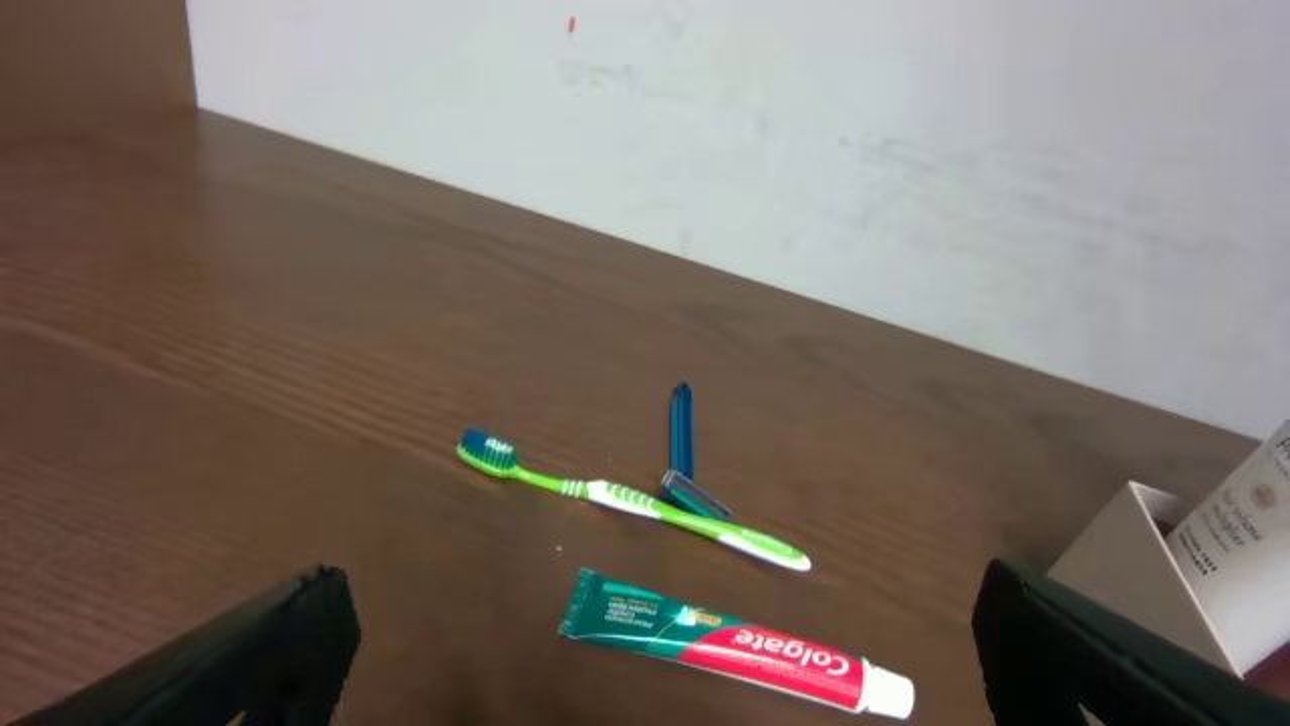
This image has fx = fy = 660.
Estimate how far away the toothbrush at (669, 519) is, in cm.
33.1
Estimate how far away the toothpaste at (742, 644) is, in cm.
25.5
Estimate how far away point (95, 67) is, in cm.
53.9
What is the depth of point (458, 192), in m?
0.62
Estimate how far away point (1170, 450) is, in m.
0.54
